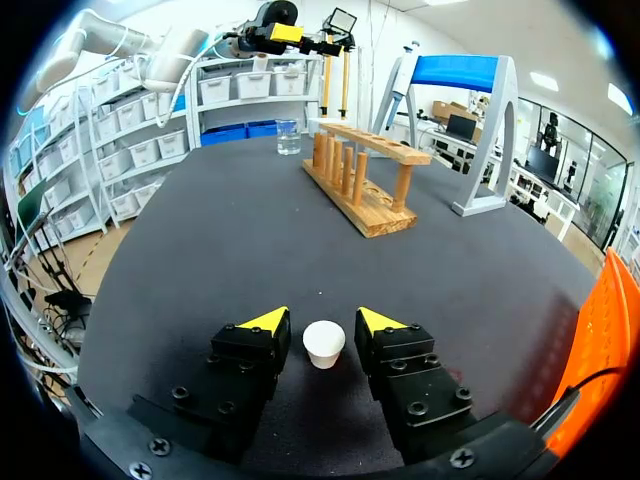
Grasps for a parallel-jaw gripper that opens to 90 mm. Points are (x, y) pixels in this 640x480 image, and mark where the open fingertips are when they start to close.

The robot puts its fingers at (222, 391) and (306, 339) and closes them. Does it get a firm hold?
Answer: No

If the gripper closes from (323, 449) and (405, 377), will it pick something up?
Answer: No

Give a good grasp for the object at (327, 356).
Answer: [[286, 349], [360, 353]]

